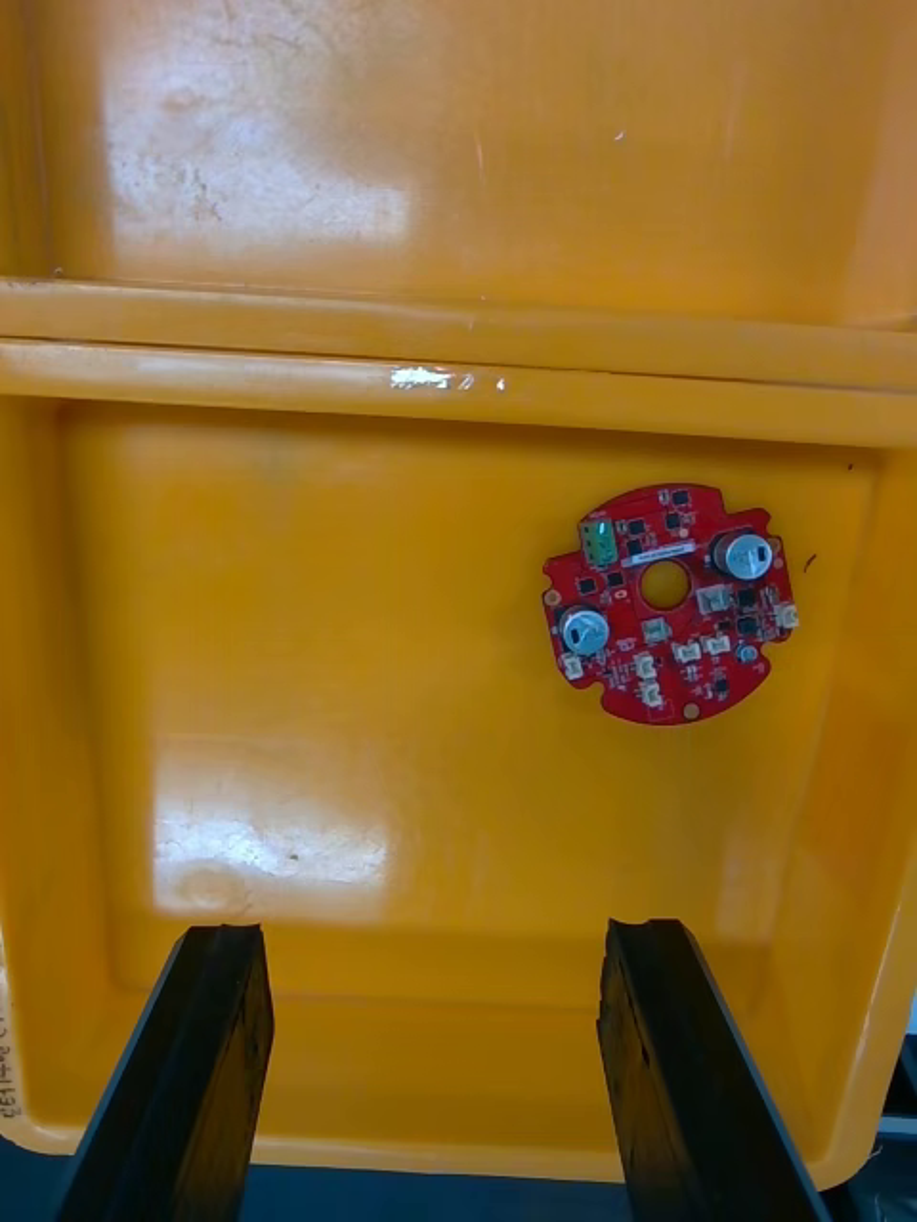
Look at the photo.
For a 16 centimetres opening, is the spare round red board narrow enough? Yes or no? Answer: yes
